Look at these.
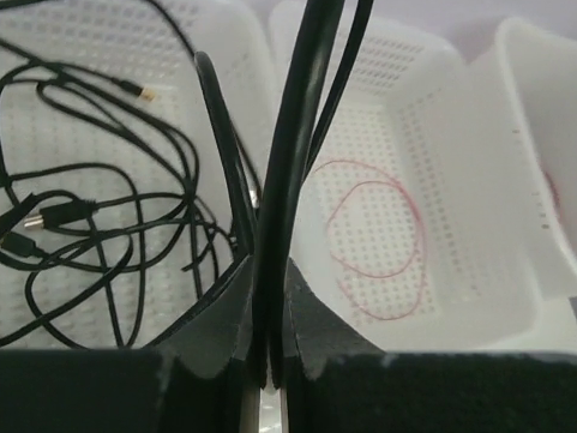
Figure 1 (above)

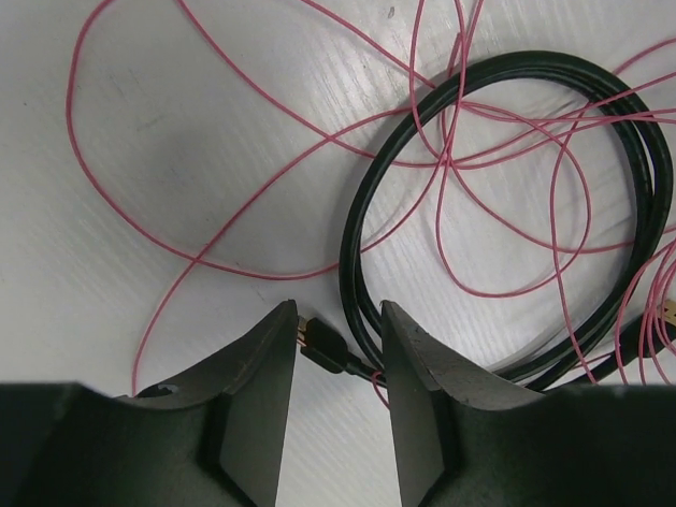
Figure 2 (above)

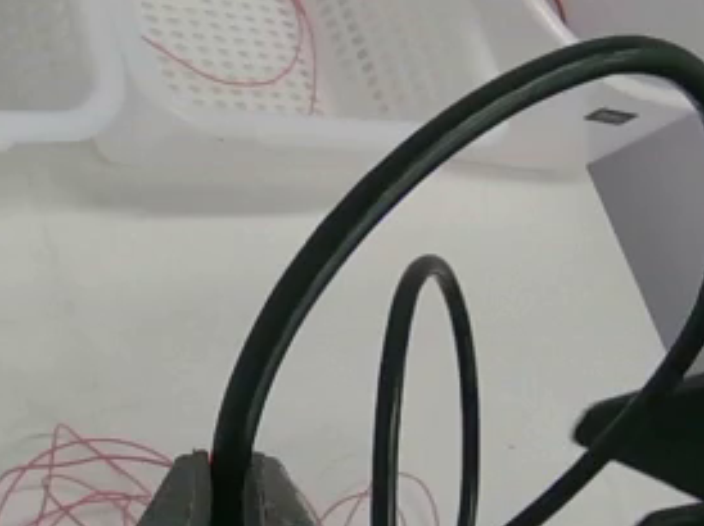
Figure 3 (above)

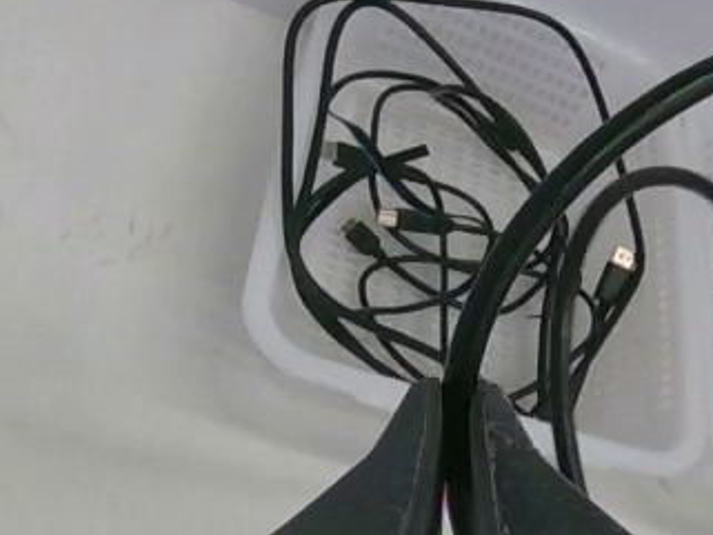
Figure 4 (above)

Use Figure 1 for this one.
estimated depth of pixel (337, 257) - 0.501 m
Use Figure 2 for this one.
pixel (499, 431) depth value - 0.045 m
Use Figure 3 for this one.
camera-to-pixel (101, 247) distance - 0.526 m
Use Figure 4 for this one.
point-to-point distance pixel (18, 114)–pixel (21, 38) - 0.064 m
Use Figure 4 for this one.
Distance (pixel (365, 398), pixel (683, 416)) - 0.189 m
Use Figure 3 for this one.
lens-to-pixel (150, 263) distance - 0.542 m
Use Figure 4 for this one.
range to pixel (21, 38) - 0.604 m
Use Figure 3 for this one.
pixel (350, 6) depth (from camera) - 0.698 m
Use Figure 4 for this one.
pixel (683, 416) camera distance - 0.473 m
